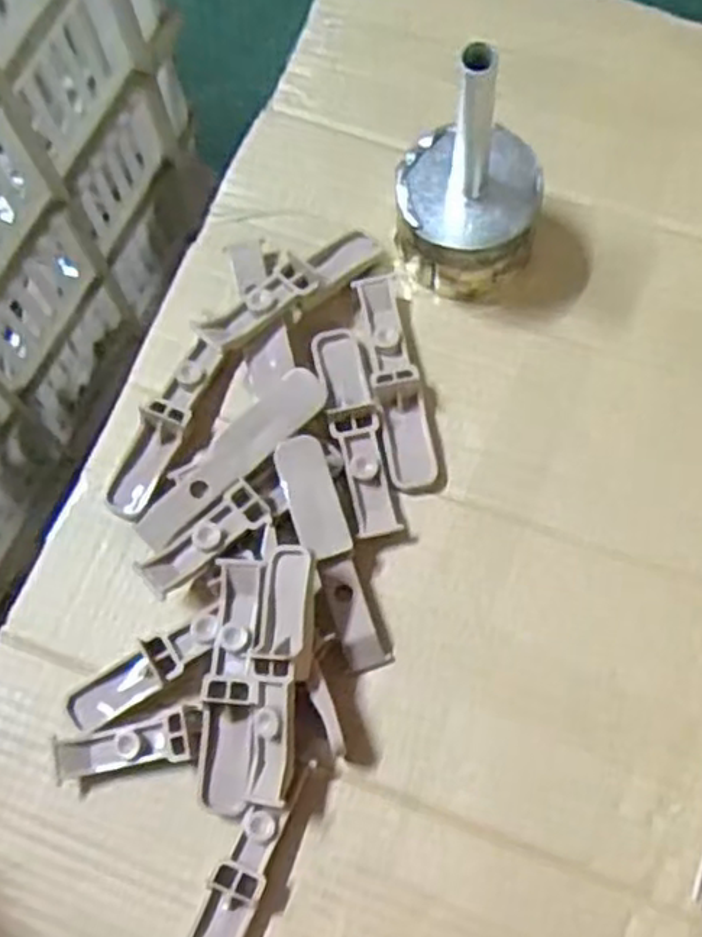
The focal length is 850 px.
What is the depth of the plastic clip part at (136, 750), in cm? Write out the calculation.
Edges: (53, 760), (202, 728)
Physical size ≈ 6.1 cm
Size in the image = √((202 - 53)² + (760 - 728)²) = 152 px
Distance = focal length × physical size / size in the image = 850 × 6.1 / 152 = 34.1 cm
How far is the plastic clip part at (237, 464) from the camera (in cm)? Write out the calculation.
Edges: (138, 535), (318, 377)
Physical size ≈ 10.1 cm
Size in the image = √((318 - 138)² + (535 - 377)²) = 240 px
Distance = focal length × physical size / size in the image = 850 × 10.1 / 240 = 35.8 cm
